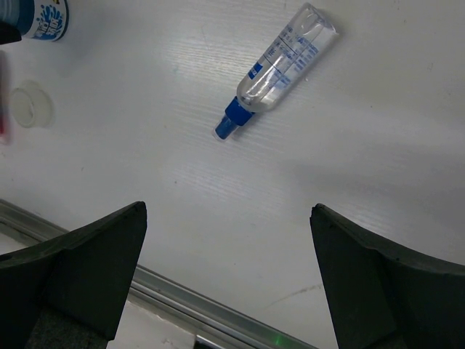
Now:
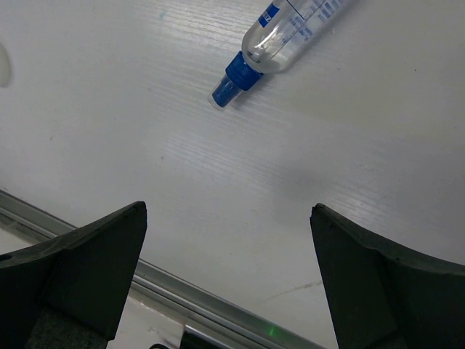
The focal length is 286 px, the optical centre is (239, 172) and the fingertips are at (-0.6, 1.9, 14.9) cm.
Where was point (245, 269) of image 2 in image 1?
[248, 278]
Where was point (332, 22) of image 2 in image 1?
[305, 73]
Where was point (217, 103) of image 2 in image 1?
[219, 136]
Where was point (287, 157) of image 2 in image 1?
[278, 178]
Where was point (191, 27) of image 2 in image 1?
[198, 78]
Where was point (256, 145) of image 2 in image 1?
[252, 168]
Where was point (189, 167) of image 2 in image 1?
[198, 189]
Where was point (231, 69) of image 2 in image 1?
[229, 110]
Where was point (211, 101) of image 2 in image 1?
[214, 135]
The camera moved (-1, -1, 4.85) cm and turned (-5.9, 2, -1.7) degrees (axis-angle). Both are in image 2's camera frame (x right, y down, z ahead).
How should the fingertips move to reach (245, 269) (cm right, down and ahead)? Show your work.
In image 1: (248, 278)
Lens distortion: small
Corrected for the turn = (248, 278) rotated by (5.9, -2, 1.7) degrees = (235, 246)
Disparity in y = 246 - 269 = -23 px
Pixels from centre = 246 - 172 = 74 px
Depth = (focal length × move down - pixels from centre × move ahead) / disparity = (286 × (-1) - 74 × 4.85) / (-23) = (-286 - 358.9) / (-23) = -644.9 / (-23) = 28.0 cm
Right of the camera = (x - centre x) × depth / focal length = (245 - 239) × 28.0 / 286 = 0.6 cm
Down from the camera = (y - centre y) × depth / focal length = (269 - 172) × 28.0 / 286 = 9.5 cm
From the fingertips = (right, down, depth) - fingertips = (0.6, 9.5, 28.0) - (-0.6, 1.9, 14.9) = (1.2, 7.6, 13.1) cm
Between the fingers? no
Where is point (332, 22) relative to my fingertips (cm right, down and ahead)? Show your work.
In image 1: (305, 73)
Lens distortion: small
Corrected for the turn = (305, 73) rotated by (5.9, -2, 1.7) degrees = (301, 42)
Disparity in x = 301 - 332 = -31 px
Pixels from centre = 301 - 239 = 62 px
Depth = (focal length × move right - pixels from centre × move ahead) / disparity = (286 × (-1) - 62 × 4.85) / (-31) = (-286 - 300.7) / (-31) = -586.7 / (-31) = 18.9 cm
Right of the camera = (x - centre x) × depth / focal length = (332 - 239) × 18.9 / 286 = 6.1 cm
Down from the camera = (y - centre y) × depth / focal length = (22 - 172) × 18.9 / 286 = -9.9 cm
From the fingertips = (right, down, depth) - fingertips = (6.1, -9.9, 18.9) - (-0.6, 1.9, 14.9) = (6.7, -11.8, 4.0) cm
Between the fingers? no
